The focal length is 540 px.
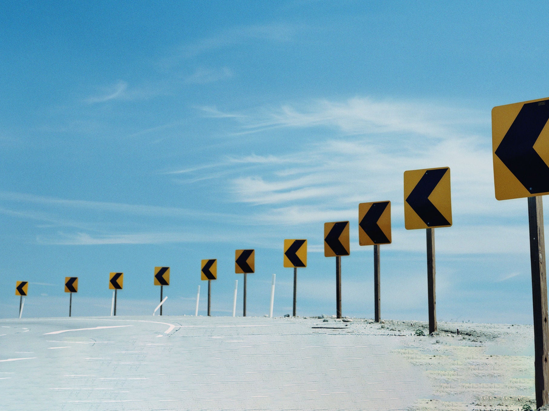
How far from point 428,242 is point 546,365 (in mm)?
5959

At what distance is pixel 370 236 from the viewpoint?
15.7 metres

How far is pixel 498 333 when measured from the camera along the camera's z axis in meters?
12.4

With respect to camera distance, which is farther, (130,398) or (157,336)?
(157,336)

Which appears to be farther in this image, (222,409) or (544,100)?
(544,100)

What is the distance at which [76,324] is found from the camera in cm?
1643

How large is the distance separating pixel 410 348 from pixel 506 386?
2.56m

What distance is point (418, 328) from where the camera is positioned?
43.4ft

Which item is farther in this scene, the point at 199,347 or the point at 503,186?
the point at 199,347

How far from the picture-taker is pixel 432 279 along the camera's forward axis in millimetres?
12242

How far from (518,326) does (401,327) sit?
402cm

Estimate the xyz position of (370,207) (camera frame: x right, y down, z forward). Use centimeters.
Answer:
(279, 7, 1586)

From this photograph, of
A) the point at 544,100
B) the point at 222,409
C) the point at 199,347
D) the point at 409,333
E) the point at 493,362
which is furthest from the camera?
the point at 409,333

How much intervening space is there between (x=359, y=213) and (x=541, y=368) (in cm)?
984

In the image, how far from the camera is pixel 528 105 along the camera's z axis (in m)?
7.23

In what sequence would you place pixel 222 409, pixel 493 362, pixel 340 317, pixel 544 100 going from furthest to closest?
pixel 340 317 → pixel 493 362 → pixel 544 100 → pixel 222 409

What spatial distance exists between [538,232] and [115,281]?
2625 cm

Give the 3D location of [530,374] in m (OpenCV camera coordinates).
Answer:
(3.60, 2.39, 7.70)

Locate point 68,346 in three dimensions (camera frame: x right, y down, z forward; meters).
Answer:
(-4.01, 2.75, 10.50)

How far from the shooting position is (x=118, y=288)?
2976cm

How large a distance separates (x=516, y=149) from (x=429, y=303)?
5.77 m

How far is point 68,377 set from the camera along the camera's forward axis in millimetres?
7660

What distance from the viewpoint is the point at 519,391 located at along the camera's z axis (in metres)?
6.83
